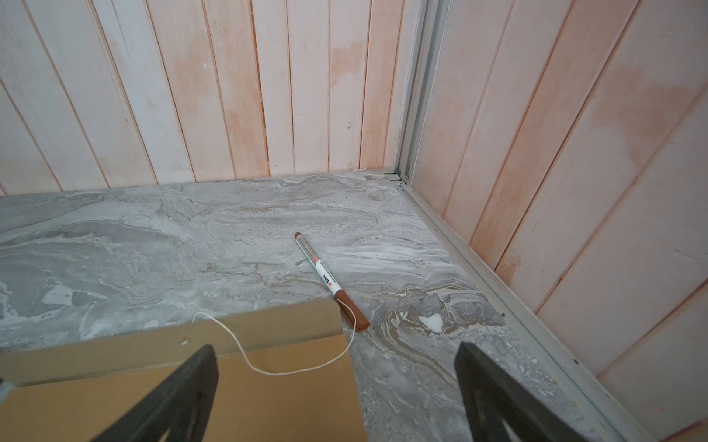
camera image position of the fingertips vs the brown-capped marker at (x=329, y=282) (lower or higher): lower
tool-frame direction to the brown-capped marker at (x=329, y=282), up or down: down
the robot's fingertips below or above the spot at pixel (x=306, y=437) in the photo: above
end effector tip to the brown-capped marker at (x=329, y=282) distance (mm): 158
